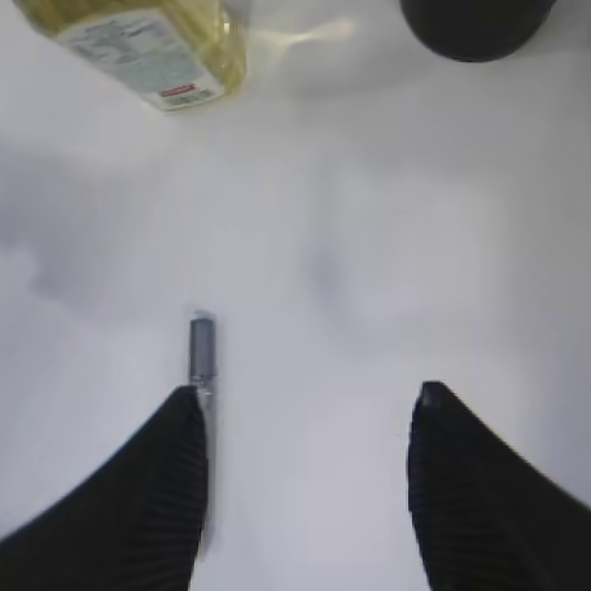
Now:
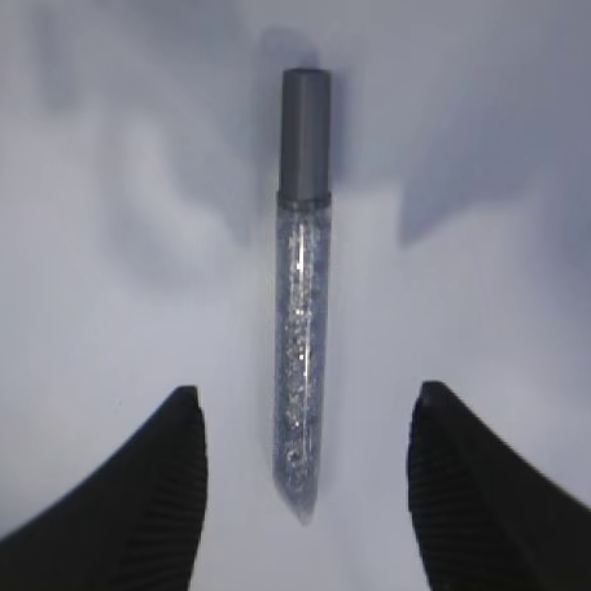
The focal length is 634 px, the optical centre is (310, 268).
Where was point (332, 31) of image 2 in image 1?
[216, 304]
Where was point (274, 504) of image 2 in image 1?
hidden
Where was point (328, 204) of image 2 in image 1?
[212, 378]
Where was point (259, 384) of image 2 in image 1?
hidden
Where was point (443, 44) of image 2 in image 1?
[262, 309]
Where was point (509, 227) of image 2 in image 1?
[298, 392]
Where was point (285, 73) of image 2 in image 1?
[192, 320]
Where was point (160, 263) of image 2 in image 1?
[135, 408]
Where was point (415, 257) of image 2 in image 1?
[255, 406]
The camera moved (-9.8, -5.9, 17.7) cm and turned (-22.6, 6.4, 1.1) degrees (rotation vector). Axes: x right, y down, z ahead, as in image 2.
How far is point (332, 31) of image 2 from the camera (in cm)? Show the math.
In image 1: (216, 304)
Lens distortion: small
With the camera's turn undone = (216, 304) rotated by (22.6, -6.4, -1.1) degrees = (132, 46)
Shift in x = 132 - 332 = -200 px
Pixels from centre = 132 - 310 = -178 px
Depth = (focal length · move right - pixels from centre · move ahead) / shift = (634 · (-9.8) - (-178) · 17.7) / (-200) = (-6213.2 - (-3150.6)) / (-200) = -3062.6 / (-200) = 15.3 cm
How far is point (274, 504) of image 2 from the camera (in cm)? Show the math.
In image 1: hidden, so can't triangulate
Estimated depth ≈ 20.2 cm
